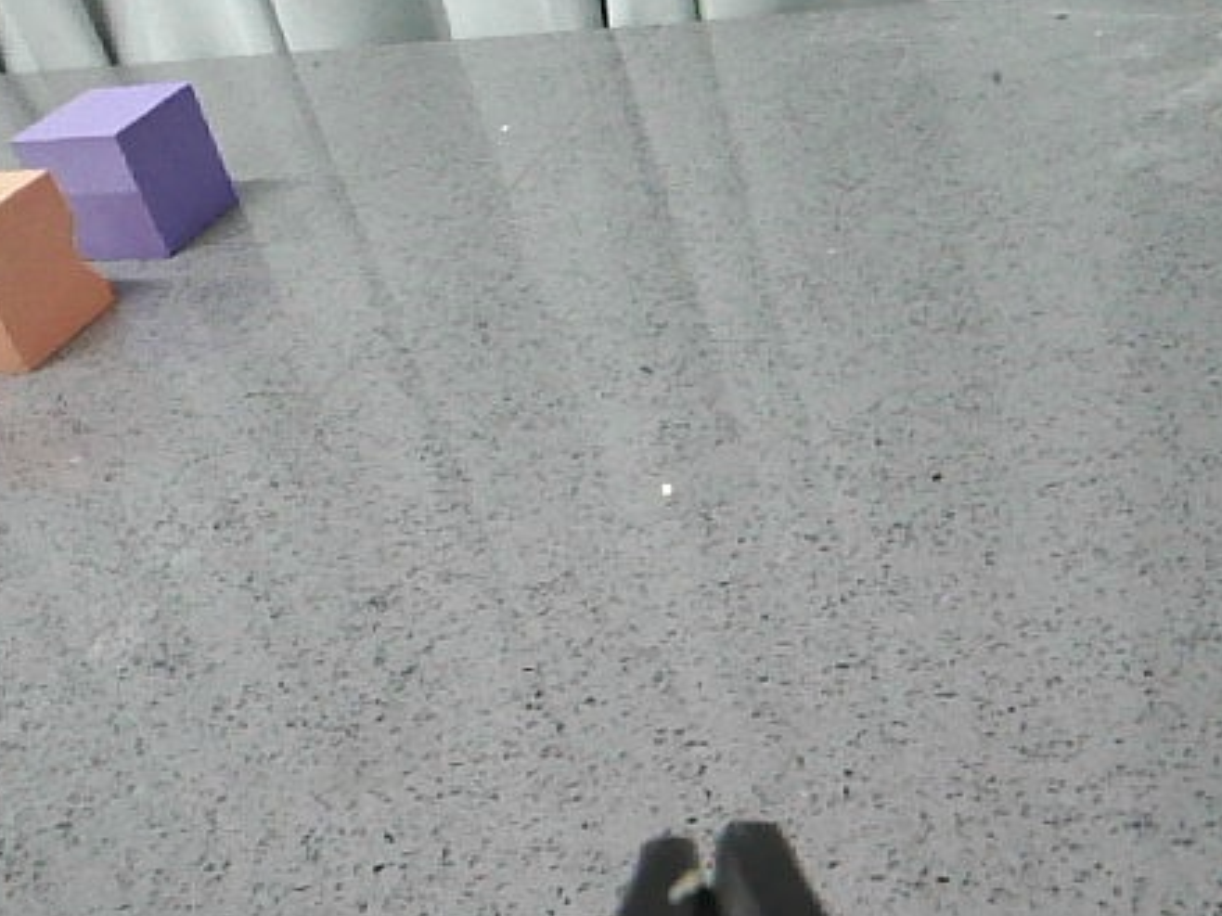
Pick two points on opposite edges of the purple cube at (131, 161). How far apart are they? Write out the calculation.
True span: about 8.4 cm
Opposite edges: (86, 93), (186, 243)
Span in pixels = sqrt((186 - 86)^2 + (243 - 93)^2) = 180 px
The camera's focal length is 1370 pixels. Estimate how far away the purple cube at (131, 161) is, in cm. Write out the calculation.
Distance from the camera = focal length * true span / span in pixels = 1370 * 8.4 / 180 = 63.9 cm
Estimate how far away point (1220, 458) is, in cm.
38.6
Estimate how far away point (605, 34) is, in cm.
77.6
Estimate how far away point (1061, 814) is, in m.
0.301
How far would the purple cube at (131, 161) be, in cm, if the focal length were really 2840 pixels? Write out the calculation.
Distance from the camera = focal length * true span / span in pixels = 2840 * 8.4 / 180 = 132.5 cm
